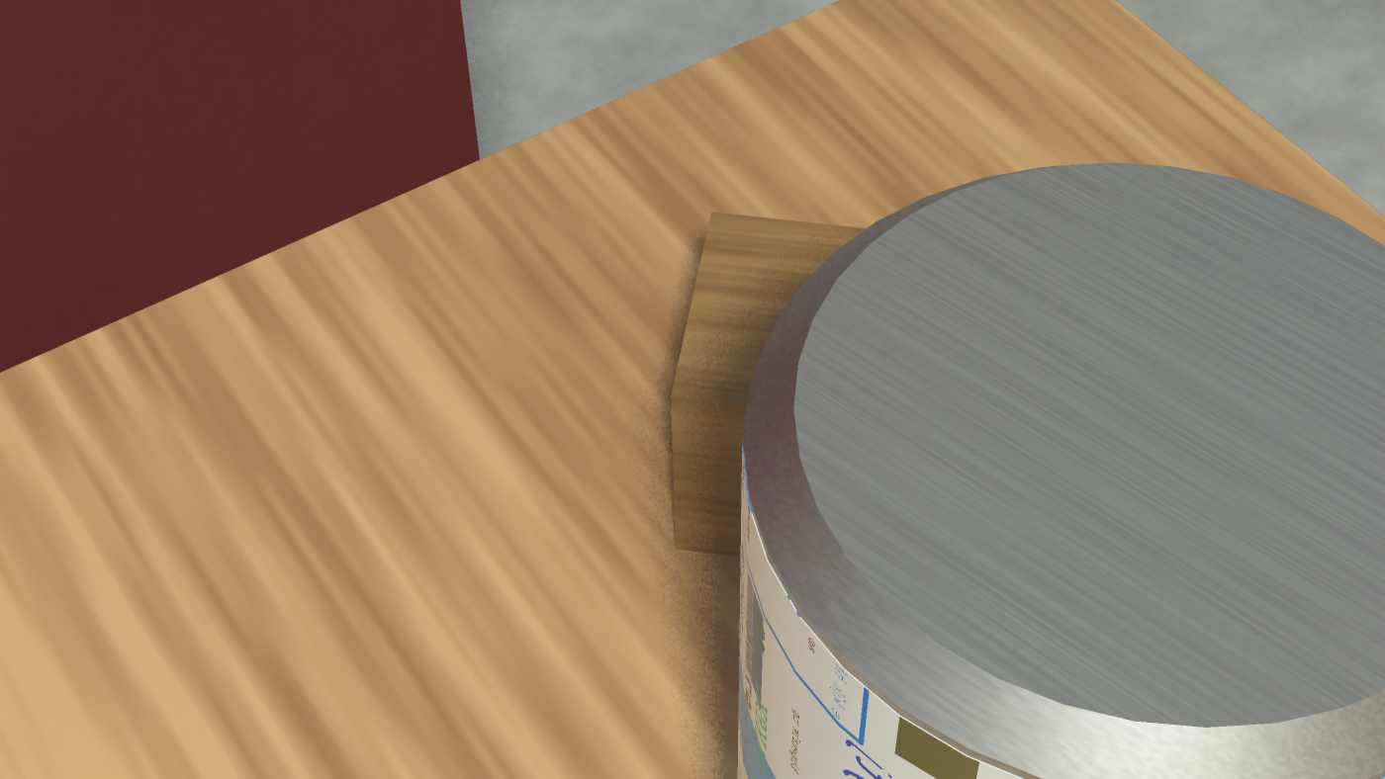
point (1031, 310) z distance from camera: 172 mm
point (1164, 193) z distance from camera: 181 mm
point (903, 202) z distance from camera: 353 mm
point (1109, 348) z distance from camera: 169 mm
point (794, 494) z distance from camera: 161 mm
point (893, 255) z distance from camera: 176 mm
